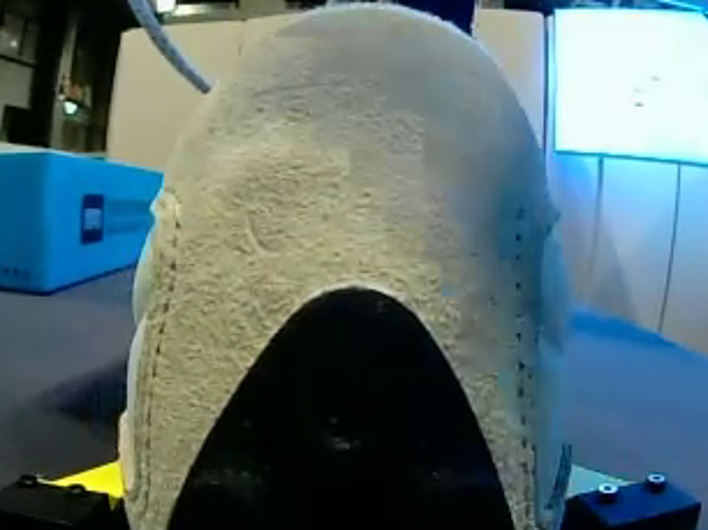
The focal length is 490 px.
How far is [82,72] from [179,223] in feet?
23.410

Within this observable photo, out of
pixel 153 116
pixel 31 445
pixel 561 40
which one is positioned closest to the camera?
pixel 31 445

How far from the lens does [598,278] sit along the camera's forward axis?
217.1 centimetres

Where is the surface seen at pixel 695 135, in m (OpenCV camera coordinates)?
(1.333, -0.508, 1.525)

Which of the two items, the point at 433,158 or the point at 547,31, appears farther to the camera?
the point at 547,31

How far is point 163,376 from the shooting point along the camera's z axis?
0.075 m

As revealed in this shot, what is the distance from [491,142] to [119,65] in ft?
10.198

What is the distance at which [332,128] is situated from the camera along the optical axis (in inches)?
3.12

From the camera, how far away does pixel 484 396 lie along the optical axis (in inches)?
2.90

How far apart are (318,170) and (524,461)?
0.194 feet

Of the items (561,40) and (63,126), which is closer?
(561,40)

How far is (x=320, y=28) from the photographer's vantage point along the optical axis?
80mm

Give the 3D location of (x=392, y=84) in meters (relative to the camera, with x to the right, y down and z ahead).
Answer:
(0.007, -0.031, 0.079)

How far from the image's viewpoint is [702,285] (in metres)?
2.061

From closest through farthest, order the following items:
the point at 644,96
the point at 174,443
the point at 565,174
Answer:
the point at 174,443 → the point at 644,96 → the point at 565,174

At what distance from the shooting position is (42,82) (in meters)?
5.262

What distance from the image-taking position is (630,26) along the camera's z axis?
1.628 meters

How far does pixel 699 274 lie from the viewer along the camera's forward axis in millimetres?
2062

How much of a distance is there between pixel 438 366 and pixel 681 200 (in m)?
2.597

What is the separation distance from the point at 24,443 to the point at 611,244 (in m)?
2.427

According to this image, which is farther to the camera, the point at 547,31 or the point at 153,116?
the point at 153,116

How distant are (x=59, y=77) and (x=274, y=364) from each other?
690.3 centimetres

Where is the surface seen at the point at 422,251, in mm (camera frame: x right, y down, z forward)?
(11, -2, 77)
